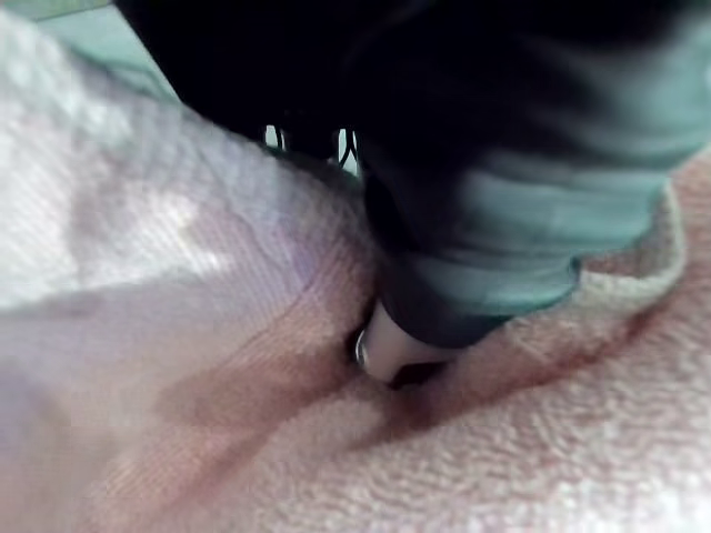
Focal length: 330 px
Point (x=533, y=41) has a depth from the camera of 1.9 inches.
In this image, the depth of point (x=518, y=512) is roughly 3.2 inches.
For point (x=74, y=418) versus point (x=432, y=185), the deeper object is point (x=74, y=418).
Along the camera's viewing axis, point (x=100, y=104) is 4.1 inches out.
Seen from the camera, point (x=607, y=221) lies at a depth of 2.6 inches.
Point (x=156, y=172) and point (x=533, y=41) are 4.5 inches apart.
